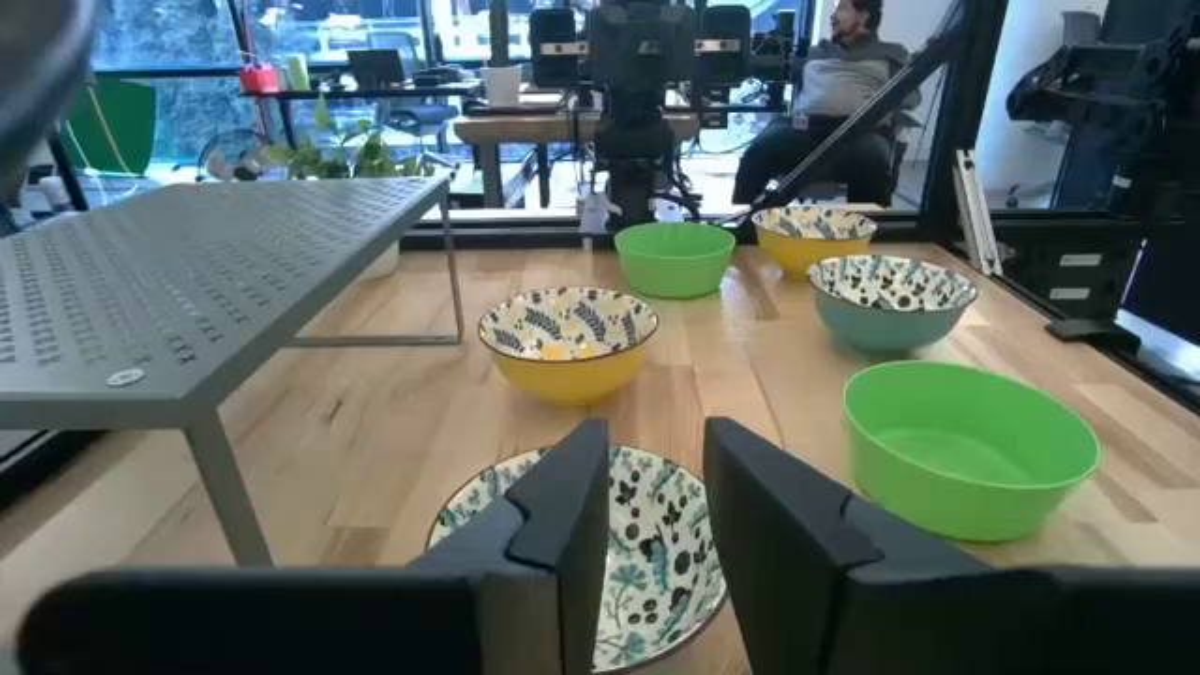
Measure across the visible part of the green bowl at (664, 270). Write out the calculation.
Physical span ≈ 10.3 cm
Opposite edges: (621, 260), (730, 260)
Span in the image = 730 - 621 = 109 px
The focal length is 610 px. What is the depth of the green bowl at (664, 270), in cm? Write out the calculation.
Distance from the camera = focal length · physical span / span in the image = 610 · 10.3 / 109 = 57.6 cm
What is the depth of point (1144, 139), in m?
0.693
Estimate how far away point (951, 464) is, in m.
0.350
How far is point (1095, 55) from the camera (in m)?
0.784
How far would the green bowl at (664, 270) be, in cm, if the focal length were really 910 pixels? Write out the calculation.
Distance from the camera = focal length · physical span / span in the image = 910 · 10.3 / 109 = 86.0 cm
